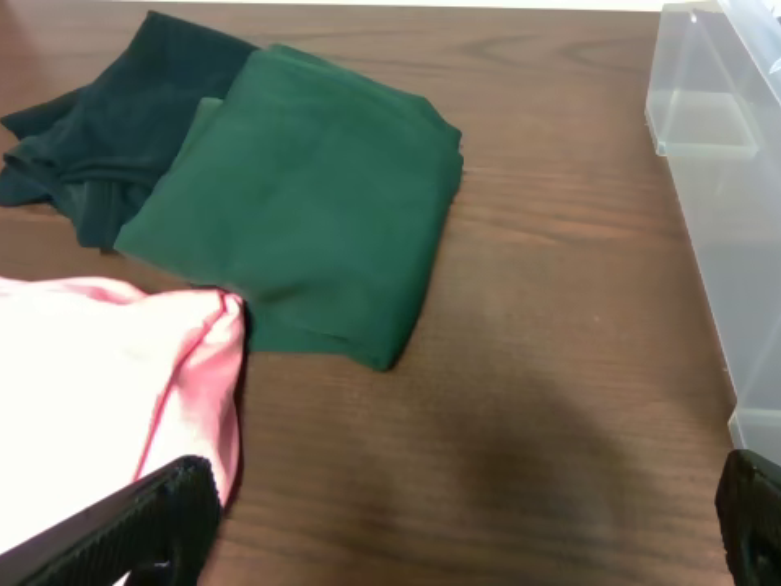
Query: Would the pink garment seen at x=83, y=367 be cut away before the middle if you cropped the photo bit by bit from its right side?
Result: no
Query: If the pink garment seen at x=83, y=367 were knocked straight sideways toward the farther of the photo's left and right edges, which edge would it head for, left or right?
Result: right
